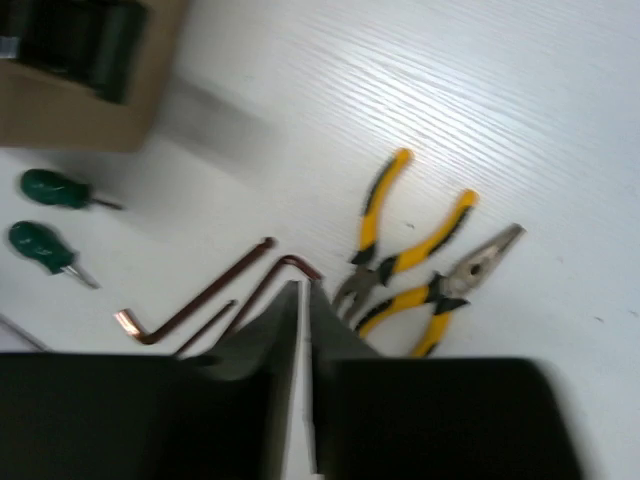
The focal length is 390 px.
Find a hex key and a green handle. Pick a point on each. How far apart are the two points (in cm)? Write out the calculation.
Hex key: at (125, 317), depth ≈ 38.5 cm
Green handle: at (34, 240), depth ≈ 36.9 cm
Difference in the image plane ≈ 11.0 cm
Depth difference = 38.5 - 36.9 = 1.6 cm
Total distance = √(difference in the image plane² + depth difference²) = √(11.0² + 1.6²) = 11.1 cm
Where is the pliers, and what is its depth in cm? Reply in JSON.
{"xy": [447, 292], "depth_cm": 29.7}
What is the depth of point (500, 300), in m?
0.297
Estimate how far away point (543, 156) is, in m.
0.277
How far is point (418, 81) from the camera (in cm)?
29.0
